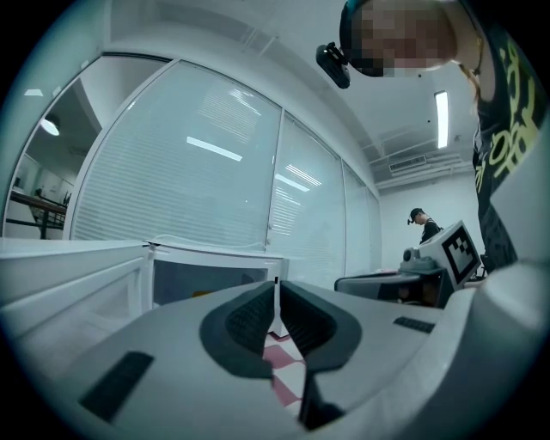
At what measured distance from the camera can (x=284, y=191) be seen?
891mm

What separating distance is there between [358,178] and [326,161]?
0.969 meters

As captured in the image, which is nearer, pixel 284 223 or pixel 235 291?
pixel 235 291

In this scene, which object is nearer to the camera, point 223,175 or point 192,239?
point 192,239

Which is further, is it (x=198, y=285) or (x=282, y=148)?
(x=282, y=148)

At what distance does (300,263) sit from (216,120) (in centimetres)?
89.0

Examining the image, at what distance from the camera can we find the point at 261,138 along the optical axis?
32.12 inches

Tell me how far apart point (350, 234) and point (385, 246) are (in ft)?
5.908

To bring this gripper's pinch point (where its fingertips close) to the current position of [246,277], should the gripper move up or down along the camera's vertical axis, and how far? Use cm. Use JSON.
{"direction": "down", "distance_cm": 15.4}

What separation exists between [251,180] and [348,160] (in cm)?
168.7

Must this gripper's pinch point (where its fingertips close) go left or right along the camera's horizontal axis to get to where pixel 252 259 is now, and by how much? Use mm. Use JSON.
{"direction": "left", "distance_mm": 73}

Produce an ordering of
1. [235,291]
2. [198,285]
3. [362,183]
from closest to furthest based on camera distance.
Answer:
1. [235,291]
2. [198,285]
3. [362,183]

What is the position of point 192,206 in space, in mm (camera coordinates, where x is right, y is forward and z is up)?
(-393, 535, 68)

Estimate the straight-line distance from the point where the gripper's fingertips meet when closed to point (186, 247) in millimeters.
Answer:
233

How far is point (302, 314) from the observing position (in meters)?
0.077

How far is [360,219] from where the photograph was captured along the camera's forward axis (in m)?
1.673

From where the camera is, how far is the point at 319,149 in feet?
4.137

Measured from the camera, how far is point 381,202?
8.564 ft

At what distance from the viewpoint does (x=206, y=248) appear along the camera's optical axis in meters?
0.263

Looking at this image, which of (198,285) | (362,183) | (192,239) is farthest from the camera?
(362,183)

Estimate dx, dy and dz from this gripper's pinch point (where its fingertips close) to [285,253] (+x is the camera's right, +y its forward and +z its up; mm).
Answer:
(45, 724, -163)

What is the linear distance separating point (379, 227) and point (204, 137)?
3166 millimetres

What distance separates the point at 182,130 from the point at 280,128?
2.422 ft

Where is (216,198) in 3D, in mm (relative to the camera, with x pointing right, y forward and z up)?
(-309, 607, 116)

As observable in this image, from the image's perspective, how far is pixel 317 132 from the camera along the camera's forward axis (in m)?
1.274

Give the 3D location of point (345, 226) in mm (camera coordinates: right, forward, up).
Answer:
(775, 1371, -60)

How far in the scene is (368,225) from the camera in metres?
1.866
